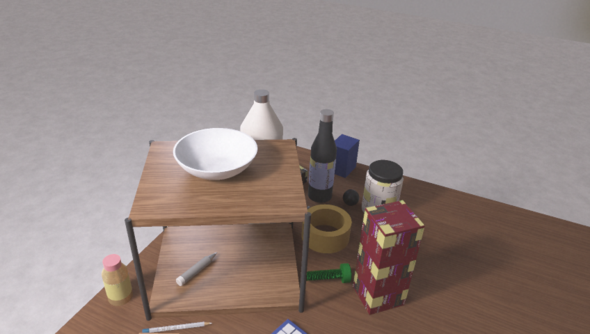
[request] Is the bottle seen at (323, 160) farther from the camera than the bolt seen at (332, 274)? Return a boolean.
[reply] True
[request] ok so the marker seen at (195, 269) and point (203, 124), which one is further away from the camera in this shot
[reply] Point (203, 124)
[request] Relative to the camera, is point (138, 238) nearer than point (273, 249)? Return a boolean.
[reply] False
